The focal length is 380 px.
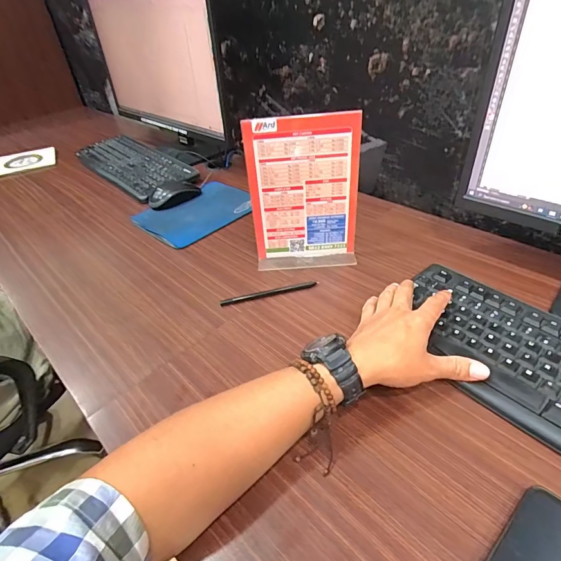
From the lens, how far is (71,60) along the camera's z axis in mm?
1568

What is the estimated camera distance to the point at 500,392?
36.4 cm

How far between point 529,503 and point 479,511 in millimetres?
36

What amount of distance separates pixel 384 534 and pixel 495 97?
0.468 metres

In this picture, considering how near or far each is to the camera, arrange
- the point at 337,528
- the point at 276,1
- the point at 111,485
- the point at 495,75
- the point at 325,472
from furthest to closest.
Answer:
the point at 276,1 > the point at 495,75 > the point at 325,472 > the point at 337,528 > the point at 111,485

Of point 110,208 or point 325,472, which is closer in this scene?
point 325,472

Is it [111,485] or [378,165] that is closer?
[111,485]

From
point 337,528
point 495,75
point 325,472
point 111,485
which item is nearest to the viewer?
point 111,485

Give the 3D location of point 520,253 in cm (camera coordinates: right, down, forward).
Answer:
(35.6, -4.0, 56.1)

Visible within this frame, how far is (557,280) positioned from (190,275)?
513 millimetres

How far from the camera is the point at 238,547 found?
0.293 metres

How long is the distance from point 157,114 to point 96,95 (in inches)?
34.23

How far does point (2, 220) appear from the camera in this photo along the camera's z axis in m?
0.804

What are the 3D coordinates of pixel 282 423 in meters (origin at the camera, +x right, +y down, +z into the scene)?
(0.001, 0.117, 0.308)

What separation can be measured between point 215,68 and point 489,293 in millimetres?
642

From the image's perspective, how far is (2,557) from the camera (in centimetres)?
21.5

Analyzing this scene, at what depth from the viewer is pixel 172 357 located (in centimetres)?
45.1

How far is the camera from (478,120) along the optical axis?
0.462m

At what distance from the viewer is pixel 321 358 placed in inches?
13.26

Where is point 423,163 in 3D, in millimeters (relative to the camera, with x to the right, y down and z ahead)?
(251, -207, 665)

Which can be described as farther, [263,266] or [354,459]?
[263,266]

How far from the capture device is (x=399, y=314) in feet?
1.285

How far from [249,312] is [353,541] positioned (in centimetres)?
28.4
